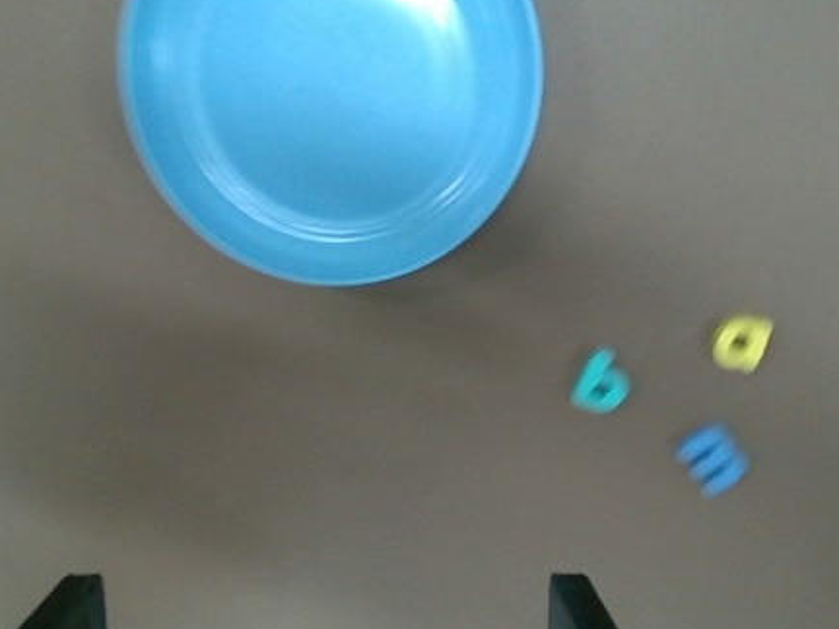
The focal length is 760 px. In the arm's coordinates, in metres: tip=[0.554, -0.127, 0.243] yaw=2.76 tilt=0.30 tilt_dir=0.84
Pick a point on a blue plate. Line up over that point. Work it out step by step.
Blue plate: at (335, 55)
Going straight down, the gripper lands at: (403, 260)
Offset right in the image ~ -0.033 m
Offset up in the image ~ 0.098 m
Image right, in the arm's axes = (cos(yaw), sin(yaw)) = (cos(2.76), sin(2.76)) = (-0.928, 0.372)
Image up, in the arm's axes = (-sin(yaw), cos(yaw)) = (-0.372, -0.928)
Move = offset right * image right + offset up * image up = -0.033 * (-0.928, 0.372) + 0.098 * (-0.372, -0.928) = (-0.006, -0.103) m
Target = tip + move = (0.554, -0.127) + (-0.006, -0.103) = (0.548, -0.230) m
Length of the move = sqrt((-0.006)**2 + (-0.103)**2) = 0.103 m
Lined up already (within 0.02 m)? 0.103 >= 0.02, so no
